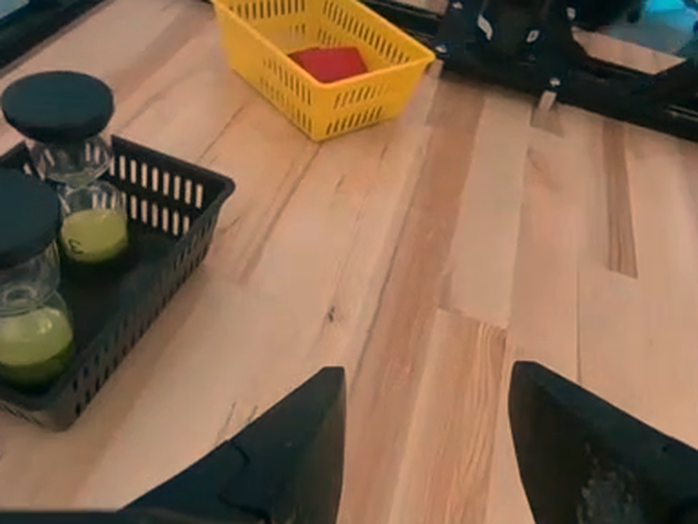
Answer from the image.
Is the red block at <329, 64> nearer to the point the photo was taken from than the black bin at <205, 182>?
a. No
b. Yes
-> a.
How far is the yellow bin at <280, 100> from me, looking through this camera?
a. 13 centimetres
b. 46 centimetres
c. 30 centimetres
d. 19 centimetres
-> b.
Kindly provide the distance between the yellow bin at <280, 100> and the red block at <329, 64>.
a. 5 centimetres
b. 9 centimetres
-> a.
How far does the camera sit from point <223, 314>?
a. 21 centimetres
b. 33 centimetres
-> b.
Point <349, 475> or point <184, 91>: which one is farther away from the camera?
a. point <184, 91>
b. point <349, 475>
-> a.
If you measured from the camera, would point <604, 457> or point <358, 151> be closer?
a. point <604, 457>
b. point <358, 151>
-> a.
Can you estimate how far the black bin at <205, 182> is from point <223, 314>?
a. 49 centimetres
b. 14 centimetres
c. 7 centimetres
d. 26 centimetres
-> c.
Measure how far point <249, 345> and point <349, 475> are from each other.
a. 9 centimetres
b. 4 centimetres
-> a.
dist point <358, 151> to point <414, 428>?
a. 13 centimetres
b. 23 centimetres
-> b.
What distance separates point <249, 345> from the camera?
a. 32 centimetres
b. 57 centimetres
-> a.
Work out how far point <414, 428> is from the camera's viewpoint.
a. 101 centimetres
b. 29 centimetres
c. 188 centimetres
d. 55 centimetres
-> b.
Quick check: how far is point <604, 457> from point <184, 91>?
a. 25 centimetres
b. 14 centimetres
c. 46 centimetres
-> c.
